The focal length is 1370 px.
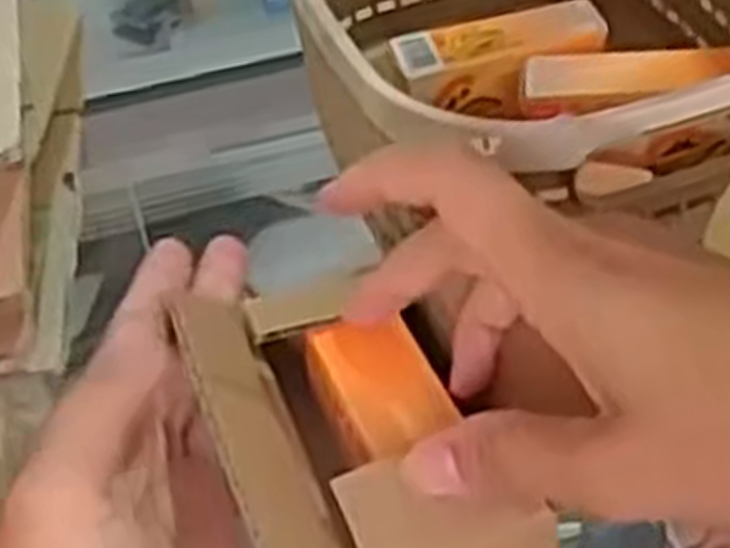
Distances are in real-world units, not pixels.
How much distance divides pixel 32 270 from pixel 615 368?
207 mm

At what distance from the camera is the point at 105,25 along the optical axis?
1.97 m

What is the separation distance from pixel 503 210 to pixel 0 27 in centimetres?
20.8

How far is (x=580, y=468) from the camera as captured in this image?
289 millimetres

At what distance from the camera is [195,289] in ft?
1.25

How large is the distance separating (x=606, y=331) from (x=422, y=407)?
0.243 ft

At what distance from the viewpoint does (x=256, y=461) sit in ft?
1.08

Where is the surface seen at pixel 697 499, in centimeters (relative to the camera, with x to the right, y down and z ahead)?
(6.7, 4.6, 27.5)

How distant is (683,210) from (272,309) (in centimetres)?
12.1

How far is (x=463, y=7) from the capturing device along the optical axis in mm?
566

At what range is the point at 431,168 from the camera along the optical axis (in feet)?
1.03

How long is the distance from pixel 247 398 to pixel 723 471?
0.13 meters

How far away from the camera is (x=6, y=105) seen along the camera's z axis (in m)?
0.41

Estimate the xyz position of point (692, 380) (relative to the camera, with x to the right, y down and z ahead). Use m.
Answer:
(0.066, 0.022, 0.274)

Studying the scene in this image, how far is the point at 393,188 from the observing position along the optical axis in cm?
32.0

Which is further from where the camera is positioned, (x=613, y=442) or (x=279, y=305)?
(x=279, y=305)

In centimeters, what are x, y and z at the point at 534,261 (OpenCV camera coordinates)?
(3.7, -0.3, 29.5)

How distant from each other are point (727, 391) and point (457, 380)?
0.09m

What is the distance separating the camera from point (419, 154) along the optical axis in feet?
1.03
